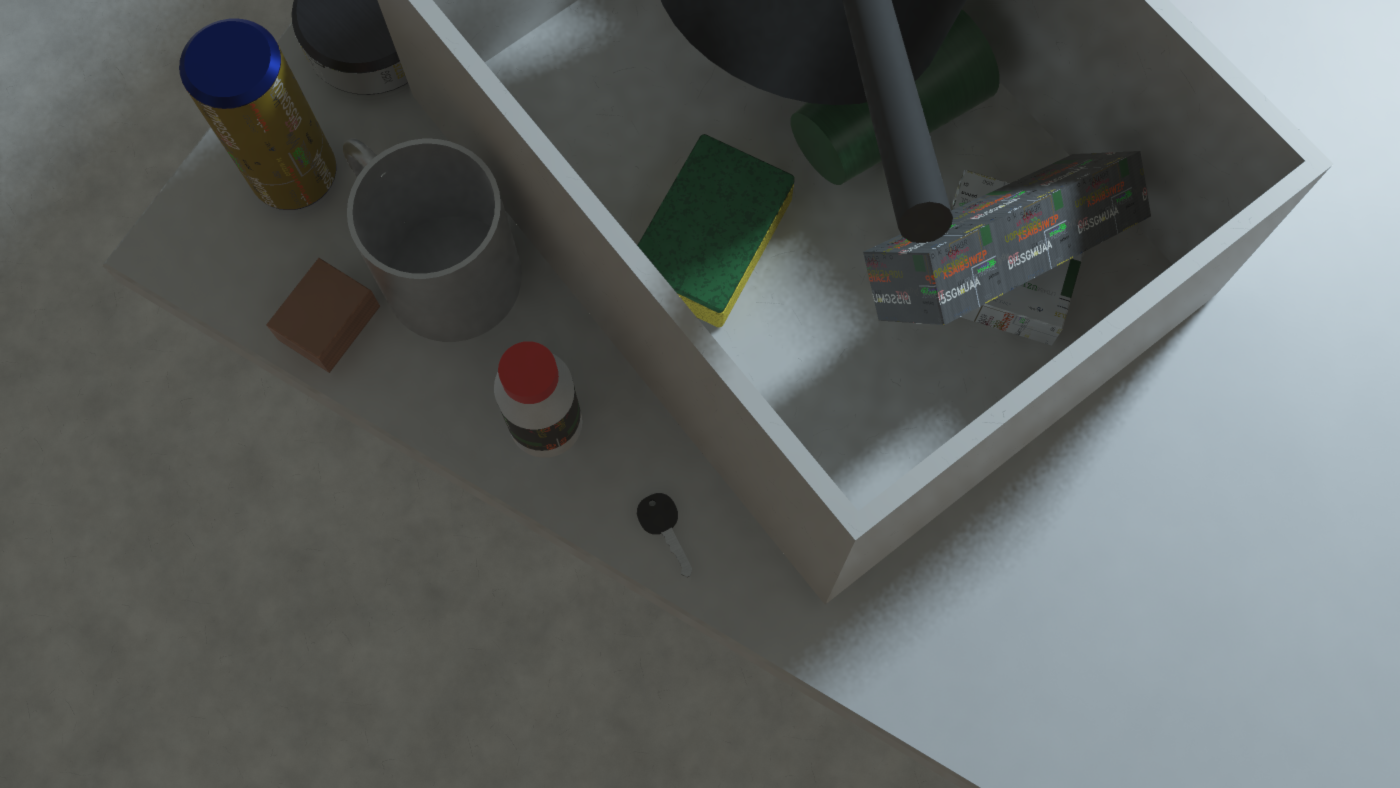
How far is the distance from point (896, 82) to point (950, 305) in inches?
5.45

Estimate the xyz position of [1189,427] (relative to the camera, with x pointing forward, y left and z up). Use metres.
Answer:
(0.856, -0.281, -0.019)

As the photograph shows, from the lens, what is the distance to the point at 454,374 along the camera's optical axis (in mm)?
866

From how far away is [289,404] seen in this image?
65.56 inches

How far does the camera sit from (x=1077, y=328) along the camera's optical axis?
871 mm

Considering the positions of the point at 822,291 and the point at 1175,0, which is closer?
the point at 822,291

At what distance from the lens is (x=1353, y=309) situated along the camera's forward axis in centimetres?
87.8

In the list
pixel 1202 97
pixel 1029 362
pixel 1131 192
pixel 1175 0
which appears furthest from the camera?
pixel 1175 0

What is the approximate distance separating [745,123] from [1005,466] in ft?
0.856

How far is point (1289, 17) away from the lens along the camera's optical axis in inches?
36.92

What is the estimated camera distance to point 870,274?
29.89 inches

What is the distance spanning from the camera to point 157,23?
1.813 m

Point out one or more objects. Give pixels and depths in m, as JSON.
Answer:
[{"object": "key", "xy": [663, 524], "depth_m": 0.836}, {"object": "box", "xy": [1008, 238], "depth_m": 0.756}]

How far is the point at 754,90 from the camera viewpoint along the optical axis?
3.015ft

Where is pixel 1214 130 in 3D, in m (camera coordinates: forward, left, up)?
(0.766, -0.264, 0.135)

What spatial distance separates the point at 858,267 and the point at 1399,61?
369 mm

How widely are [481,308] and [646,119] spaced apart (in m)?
0.167

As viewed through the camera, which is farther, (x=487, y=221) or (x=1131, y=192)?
(x=487, y=221)
